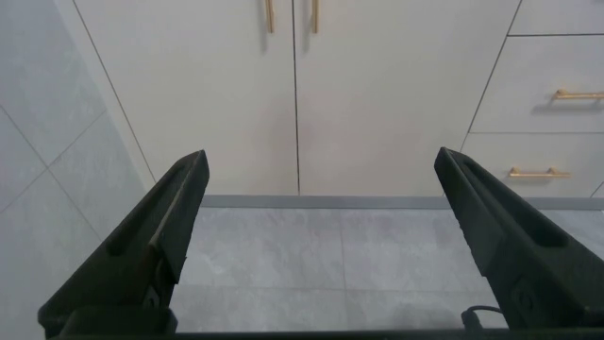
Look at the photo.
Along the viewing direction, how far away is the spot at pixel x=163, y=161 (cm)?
The spot at pixel x=163, y=161 sits about 83.6cm away.
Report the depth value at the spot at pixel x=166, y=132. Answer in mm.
772mm.
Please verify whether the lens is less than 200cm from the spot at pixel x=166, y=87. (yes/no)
Yes
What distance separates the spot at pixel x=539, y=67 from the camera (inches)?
Close to 25.9in.
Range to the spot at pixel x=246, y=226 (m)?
The camera is 1.003m from the spot at pixel x=246, y=226.
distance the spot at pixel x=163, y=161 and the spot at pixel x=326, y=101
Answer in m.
~0.475m
